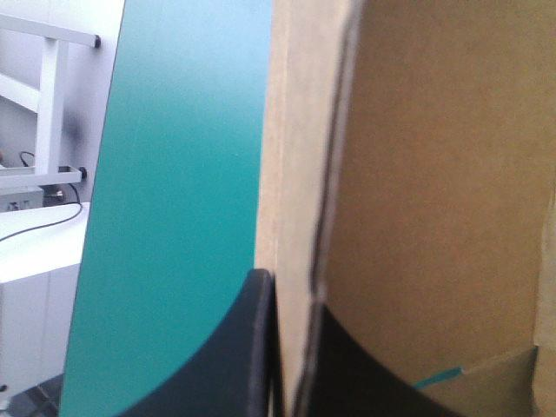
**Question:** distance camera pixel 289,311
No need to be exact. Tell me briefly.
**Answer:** 92 mm or so.

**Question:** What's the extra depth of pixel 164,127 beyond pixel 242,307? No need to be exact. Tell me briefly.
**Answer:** 293 mm more distance.

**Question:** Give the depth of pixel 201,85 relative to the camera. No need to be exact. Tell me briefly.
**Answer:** Roughly 357 mm.

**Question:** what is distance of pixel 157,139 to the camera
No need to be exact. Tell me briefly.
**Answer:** Roughly 393 mm.

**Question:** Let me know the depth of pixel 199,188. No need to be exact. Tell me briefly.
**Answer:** Around 369 mm.

